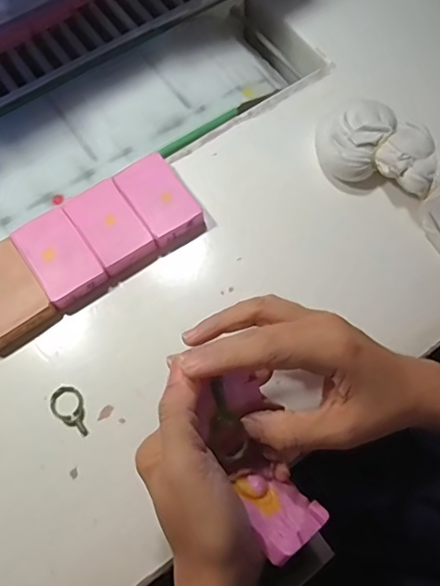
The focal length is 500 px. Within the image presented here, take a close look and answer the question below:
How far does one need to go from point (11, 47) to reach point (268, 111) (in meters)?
0.25

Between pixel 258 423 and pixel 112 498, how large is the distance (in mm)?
130

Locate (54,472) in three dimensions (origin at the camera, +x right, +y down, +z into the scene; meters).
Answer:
(-0.112, 0.121, 0.350)

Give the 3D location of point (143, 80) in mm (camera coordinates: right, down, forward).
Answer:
(-68, -194, 453)

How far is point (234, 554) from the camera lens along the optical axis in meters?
0.25

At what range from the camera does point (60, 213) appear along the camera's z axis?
397mm

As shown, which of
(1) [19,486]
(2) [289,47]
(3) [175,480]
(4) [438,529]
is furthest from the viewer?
(2) [289,47]

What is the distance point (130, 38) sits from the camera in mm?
484

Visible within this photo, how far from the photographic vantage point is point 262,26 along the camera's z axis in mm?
509

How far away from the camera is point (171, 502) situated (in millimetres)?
255

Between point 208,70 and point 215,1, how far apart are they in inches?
4.01

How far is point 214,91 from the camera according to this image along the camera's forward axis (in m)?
0.45

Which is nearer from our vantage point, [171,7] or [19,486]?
[19,486]

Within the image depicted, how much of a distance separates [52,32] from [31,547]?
1.471 ft

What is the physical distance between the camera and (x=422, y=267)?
0.40m

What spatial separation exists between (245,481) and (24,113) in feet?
1.18

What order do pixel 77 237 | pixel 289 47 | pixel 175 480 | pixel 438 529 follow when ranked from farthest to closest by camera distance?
pixel 289 47 > pixel 438 529 > pixel 77 237 > pixel 175 480

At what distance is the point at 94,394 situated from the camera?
1.202ft

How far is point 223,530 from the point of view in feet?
0.82

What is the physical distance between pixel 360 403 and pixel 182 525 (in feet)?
0.37

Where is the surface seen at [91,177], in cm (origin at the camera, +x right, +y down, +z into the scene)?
(-10.6, -9.7, 41.9)

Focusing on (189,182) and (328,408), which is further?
(189,182)

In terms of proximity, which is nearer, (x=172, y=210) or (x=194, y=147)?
(x=172, y=210)
